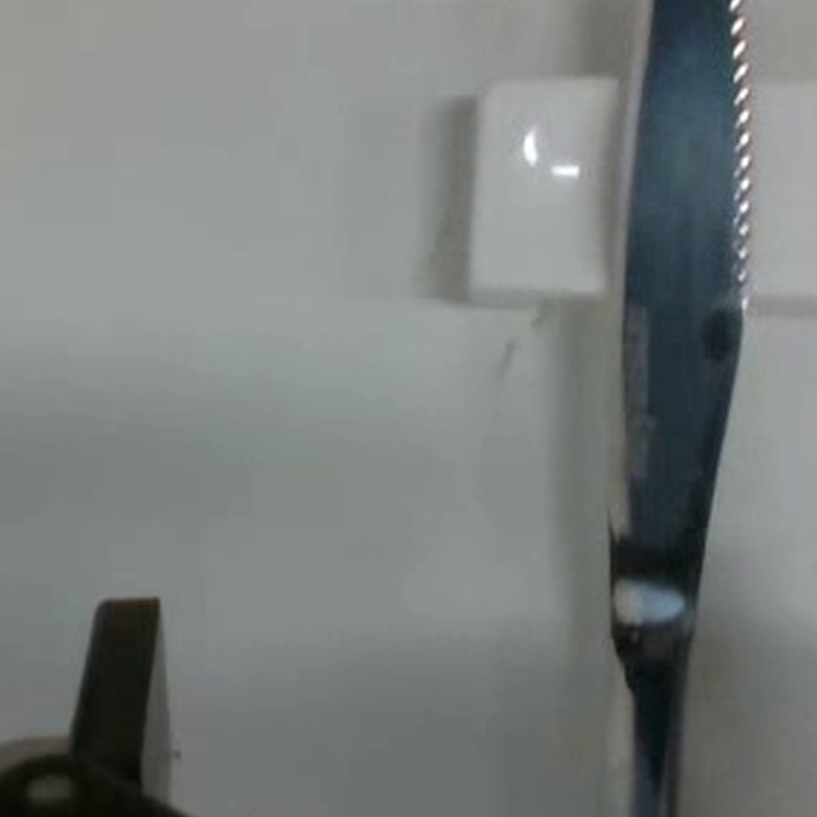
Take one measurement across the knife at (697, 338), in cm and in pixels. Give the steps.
Actual span ≈ 1.6 cm
Opposite edges: (623, 335), (741, 340)
Span in pixels = √((741 - 623)² + (340 - 335)²) = 118 px
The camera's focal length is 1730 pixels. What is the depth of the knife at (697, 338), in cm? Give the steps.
Depth = focal length · actual span / span in pixels = 1730 · 1.6 / 118 = 23.5 cm
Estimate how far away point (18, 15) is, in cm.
29.0
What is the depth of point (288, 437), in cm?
27.3
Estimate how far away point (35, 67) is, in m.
0.289
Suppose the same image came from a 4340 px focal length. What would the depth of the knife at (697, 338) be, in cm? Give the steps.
Depth = focal length · actual span / span in pixels = 4340 · 1.6 / 118 = 58.8 cm
